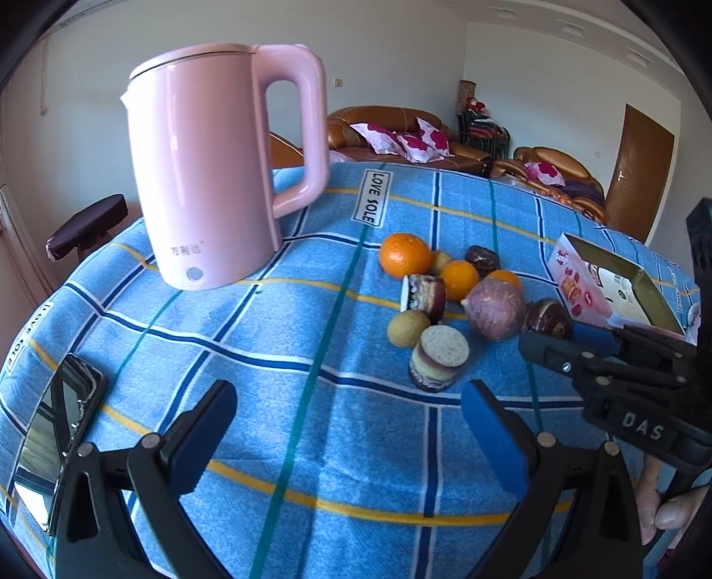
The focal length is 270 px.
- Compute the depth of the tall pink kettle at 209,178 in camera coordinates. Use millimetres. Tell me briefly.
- The depth of the tall pink kettle at 209,178 is 175 mm.
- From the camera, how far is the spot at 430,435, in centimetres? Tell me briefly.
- The spot at 430,435 is at a depth of 13.6 cm.
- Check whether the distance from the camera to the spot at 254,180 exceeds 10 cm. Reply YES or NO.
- YES
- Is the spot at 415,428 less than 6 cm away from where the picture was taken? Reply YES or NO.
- NO
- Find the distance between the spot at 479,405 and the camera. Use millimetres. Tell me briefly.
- In camera coordinates, the spot at 479,405 has a depth of 87 mm.
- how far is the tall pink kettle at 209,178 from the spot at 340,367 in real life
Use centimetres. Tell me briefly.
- From the spot at 340,367 to the tall pink kettle at 209,178 it is 17.1 cm.
